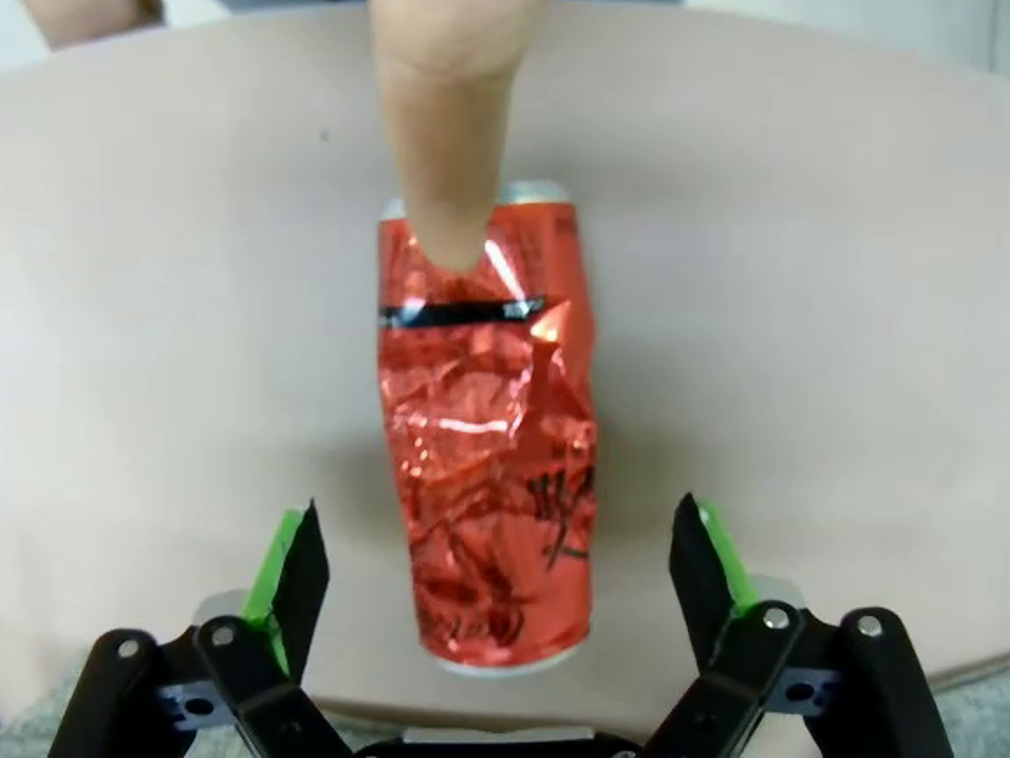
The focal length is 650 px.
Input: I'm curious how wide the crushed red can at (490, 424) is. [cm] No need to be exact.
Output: Something like 5 cm.
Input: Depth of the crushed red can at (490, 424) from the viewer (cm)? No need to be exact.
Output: Its depth is about 15 cm.
